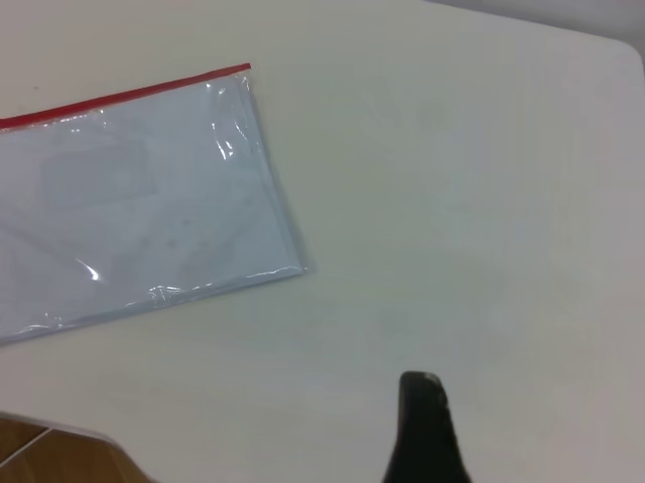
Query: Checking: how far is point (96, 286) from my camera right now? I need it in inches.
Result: 20.0 inches.
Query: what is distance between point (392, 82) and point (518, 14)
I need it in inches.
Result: 7.6 inches.
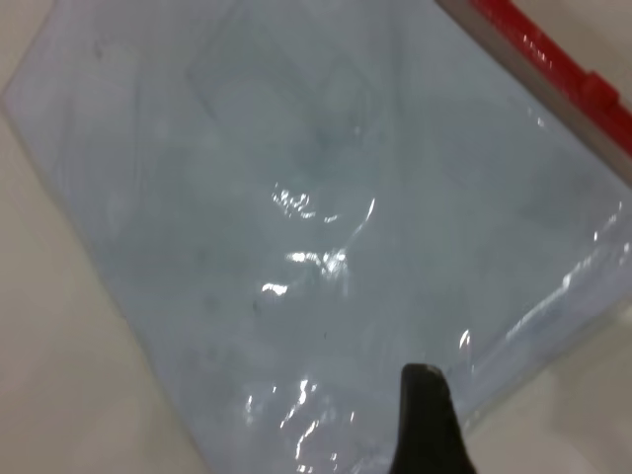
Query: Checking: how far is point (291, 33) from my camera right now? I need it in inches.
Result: 10.0 inches.
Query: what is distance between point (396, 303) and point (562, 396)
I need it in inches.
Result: 2.5 inches.
